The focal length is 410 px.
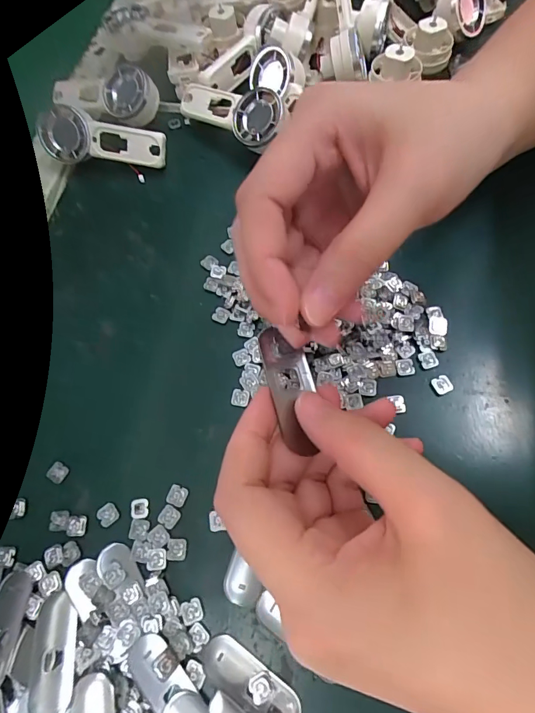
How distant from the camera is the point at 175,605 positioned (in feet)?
0.674

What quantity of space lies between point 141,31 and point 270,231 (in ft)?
1.027

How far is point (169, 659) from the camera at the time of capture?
7.57 inches

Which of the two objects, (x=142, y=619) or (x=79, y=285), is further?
(x=79, y=285)

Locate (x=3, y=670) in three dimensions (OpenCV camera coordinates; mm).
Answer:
(-122, 146, 193)

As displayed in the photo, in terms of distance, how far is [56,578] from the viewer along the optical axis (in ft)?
0.698

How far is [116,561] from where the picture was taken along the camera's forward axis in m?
0.215

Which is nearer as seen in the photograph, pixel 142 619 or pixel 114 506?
pixel 142 619

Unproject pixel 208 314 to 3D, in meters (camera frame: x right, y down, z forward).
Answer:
(-0.039, -0.028, 0.270)

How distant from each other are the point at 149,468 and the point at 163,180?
0.217 metres

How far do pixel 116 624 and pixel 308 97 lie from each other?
9.49 inches

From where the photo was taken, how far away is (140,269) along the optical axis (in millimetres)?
290

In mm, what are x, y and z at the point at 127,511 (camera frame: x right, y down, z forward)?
(-76, 84, 225)

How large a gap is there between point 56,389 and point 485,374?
0.850 ft

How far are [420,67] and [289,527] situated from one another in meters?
0.351

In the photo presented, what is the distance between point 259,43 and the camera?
331 mm

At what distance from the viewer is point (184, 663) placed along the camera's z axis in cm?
19.4

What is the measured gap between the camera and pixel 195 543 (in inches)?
8.60

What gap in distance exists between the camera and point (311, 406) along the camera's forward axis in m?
0.148

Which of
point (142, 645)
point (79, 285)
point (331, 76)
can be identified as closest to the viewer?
point (142, 645)

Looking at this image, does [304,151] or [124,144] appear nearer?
[304,151]

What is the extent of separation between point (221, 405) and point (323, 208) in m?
0.130

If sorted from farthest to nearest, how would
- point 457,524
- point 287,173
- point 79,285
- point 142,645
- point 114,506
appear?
point 79,285, point 114,506, point 142,645, point 287,173, point 457,524
